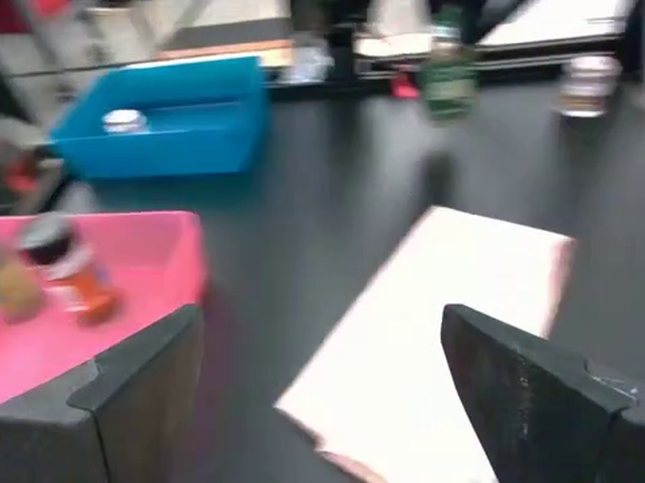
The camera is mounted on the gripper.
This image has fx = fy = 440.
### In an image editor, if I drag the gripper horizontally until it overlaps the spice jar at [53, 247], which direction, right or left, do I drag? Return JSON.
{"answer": "left"}

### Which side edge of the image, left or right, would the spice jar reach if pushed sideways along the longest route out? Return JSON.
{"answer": "right"}

